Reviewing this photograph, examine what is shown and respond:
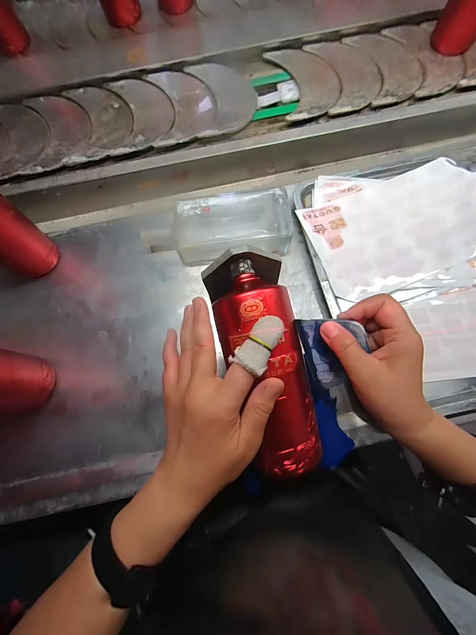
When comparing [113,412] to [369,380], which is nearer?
[369,380]

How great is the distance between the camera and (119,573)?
206 millimetres

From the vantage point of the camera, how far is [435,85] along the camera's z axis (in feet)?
1.50

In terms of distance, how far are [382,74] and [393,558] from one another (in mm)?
712

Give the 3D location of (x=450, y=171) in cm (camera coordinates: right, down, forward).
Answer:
(35.0, -24.1, 42.1)

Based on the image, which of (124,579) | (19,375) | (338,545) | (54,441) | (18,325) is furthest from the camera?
(18,325)

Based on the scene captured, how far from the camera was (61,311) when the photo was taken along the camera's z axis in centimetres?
40.6

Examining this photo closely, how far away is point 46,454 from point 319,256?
476mm

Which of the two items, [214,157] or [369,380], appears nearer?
[369,380]

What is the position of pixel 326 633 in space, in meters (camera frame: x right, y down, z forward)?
(0.063, 0.225, 0.182)

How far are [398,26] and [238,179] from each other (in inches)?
17.54

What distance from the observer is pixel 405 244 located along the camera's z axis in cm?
40.6

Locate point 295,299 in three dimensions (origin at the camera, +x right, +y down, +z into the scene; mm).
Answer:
(89, -27, 392)

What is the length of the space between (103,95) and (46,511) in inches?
27.17

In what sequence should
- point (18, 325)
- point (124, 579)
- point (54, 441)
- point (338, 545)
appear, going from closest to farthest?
point (124, 579)
point (338, 545)
point (54, 441)
point (18, 325)

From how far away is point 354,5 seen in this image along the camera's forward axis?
50.3 centimetres

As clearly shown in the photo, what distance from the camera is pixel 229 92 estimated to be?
477mm

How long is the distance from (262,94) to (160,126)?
0.682 ft

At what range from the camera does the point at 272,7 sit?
0.52 m

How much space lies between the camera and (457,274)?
388mm

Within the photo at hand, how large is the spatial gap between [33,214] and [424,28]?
0.83m

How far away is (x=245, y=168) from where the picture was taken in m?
0.47

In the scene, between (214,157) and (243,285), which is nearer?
(243,285)
